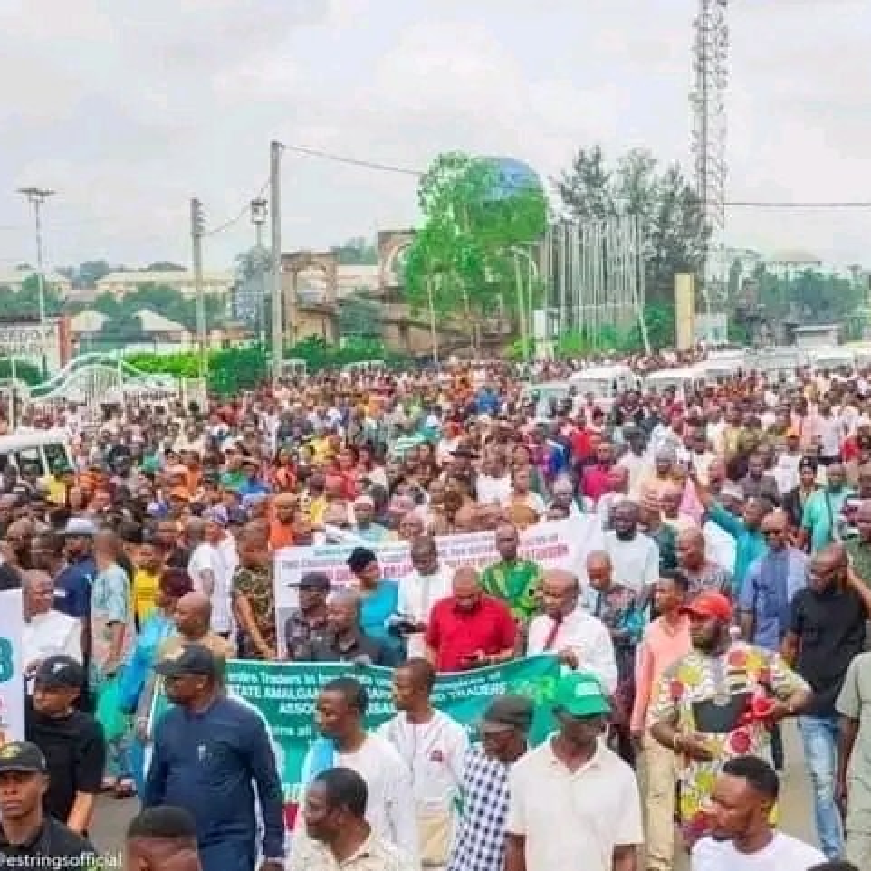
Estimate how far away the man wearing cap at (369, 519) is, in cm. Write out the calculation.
Opposite edges: (357, 497), (380, 542)
Physical size: about 36.7 cm
Size in pixels = sqrt((380 - 357)^2 + (542 - 497)^2) = 51 px
Focal length: about 1780 px
Depth = focal length * physical size / size in pixels = 1780 * 36.7 / 51 = 1280.9 cm
